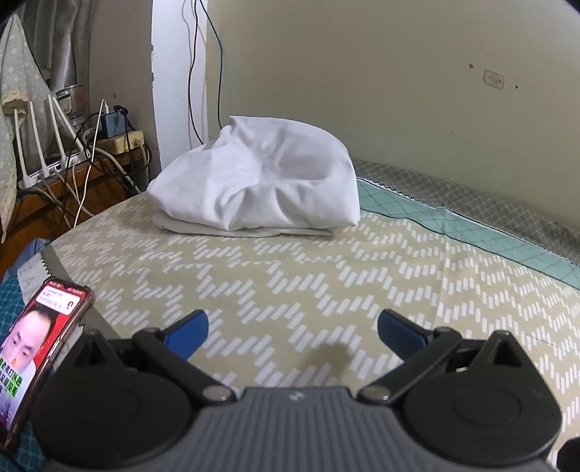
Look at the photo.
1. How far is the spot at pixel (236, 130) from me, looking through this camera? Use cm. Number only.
30.7
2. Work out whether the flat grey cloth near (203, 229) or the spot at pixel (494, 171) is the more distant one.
spot at pixel (494, 171)
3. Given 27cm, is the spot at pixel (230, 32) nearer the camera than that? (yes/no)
no
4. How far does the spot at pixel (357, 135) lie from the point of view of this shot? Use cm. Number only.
43.4
